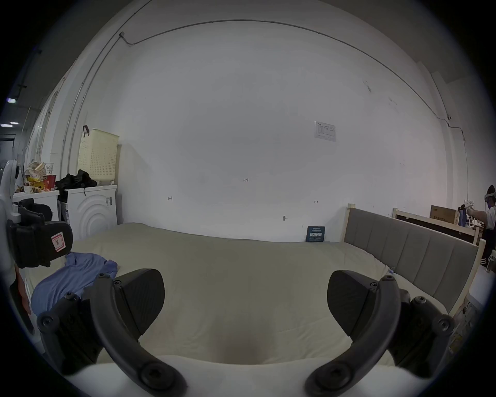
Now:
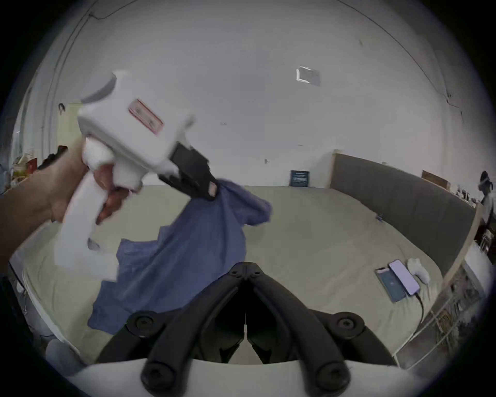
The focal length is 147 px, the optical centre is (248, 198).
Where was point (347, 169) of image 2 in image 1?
[360, 223]
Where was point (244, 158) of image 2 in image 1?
[264, 214]
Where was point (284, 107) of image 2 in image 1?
[303, 165]
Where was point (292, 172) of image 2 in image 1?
[309, 228]
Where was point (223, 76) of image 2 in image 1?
[246, 132]
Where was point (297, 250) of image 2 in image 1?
[319, 311]
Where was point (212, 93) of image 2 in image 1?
[236, 149]
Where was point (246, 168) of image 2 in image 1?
[265, 224]
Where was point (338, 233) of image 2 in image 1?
hidden
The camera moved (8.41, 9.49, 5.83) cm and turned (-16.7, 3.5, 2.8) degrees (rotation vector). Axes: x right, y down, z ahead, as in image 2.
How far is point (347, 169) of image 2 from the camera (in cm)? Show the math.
Same point in image 1: (360, 223)
Lens distortion: too large to triangulate
Depth ≈ 92.2 cm
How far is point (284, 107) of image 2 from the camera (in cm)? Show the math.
Same point in image 1: (303, 165)
Lens distortion: too large to triangulate
Depth ≈ 98.6 cm
